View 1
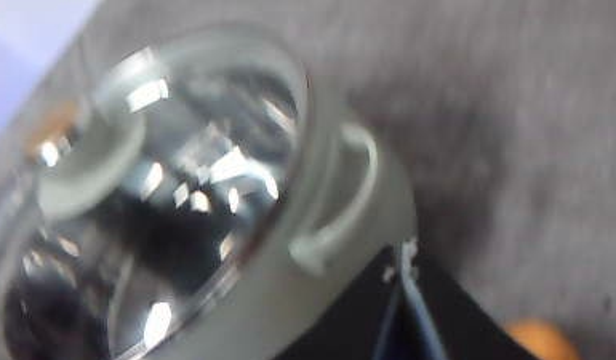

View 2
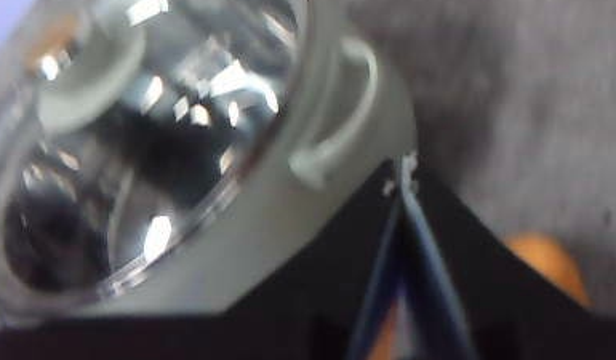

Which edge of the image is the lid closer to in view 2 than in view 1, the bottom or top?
Top
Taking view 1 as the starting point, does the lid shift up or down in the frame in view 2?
Up
